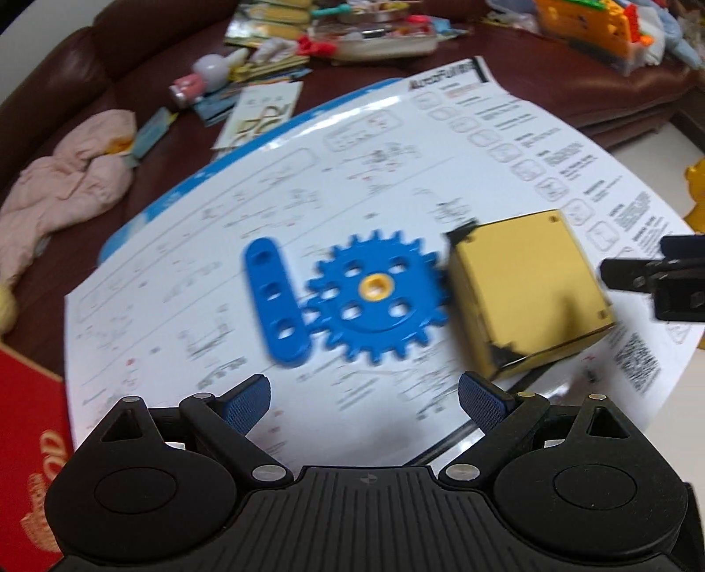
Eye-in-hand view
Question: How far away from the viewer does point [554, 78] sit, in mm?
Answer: about 550 millimeters

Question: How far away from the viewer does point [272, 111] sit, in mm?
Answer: about 497 millimeters

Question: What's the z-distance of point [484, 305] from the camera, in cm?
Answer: about 20.4 centimeters

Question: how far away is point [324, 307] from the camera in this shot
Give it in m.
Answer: about 0.272 meters

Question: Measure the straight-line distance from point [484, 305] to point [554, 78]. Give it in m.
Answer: about 0.724 meters

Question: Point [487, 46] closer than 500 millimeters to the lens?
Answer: no

